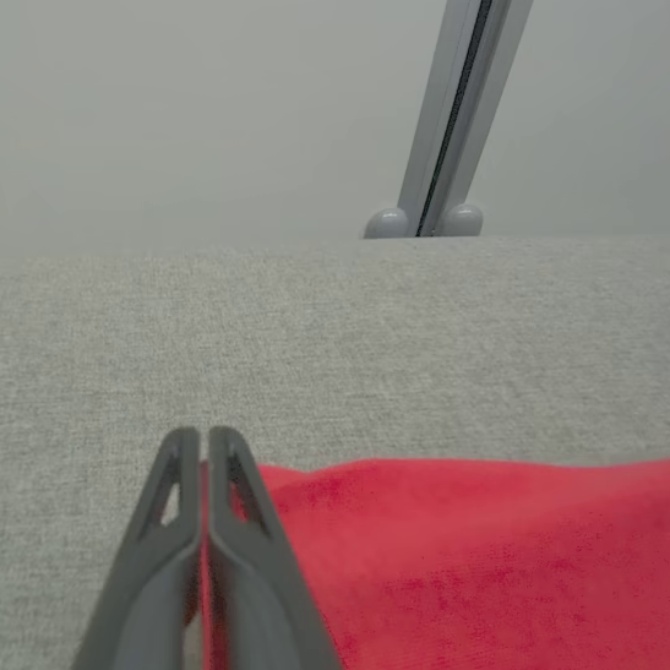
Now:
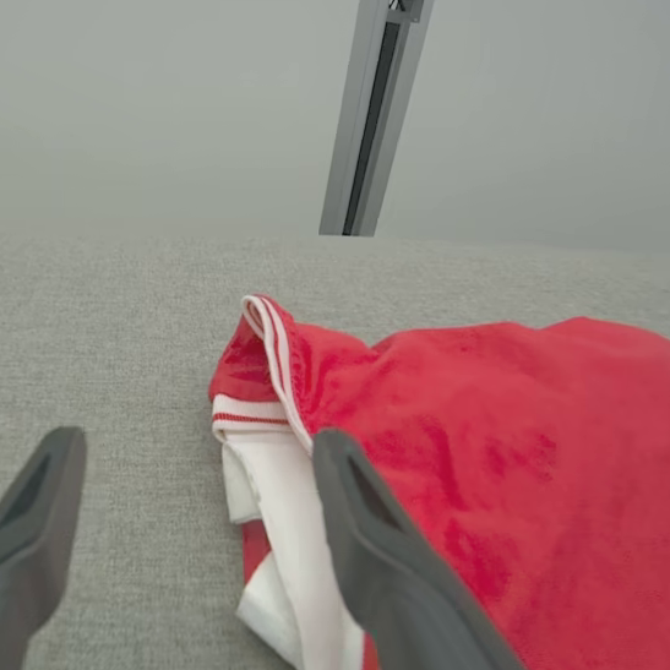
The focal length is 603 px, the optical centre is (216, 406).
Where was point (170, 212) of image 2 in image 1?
[215, 188]
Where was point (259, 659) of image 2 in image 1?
out of view
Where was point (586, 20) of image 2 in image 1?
out of view
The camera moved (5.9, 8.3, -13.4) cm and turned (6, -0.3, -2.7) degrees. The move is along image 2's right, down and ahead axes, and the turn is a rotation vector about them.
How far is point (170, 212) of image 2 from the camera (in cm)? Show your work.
In image 1: (215, 188)
Lens distortion: small
Without the rotation = (215, 188) rotated by (-6, 0.3, 2.7) degrees = (227, 257)
Shift in x = 227 - 170 = 57 px
Pixels from centre = 227 - 216 = 11 px
Depth = (focal length * move right - pixels from centre * move ahead) / shift = (603 * 5.9 - 11 * (-13.4)) / 57 = (3557.7 - (-147.4)) / 57 = 3705.1 / 57 = 65.0 cm
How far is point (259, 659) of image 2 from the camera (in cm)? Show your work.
In image 1: out of view, so can't triangulate
Depth by eye: about 15.3 cm
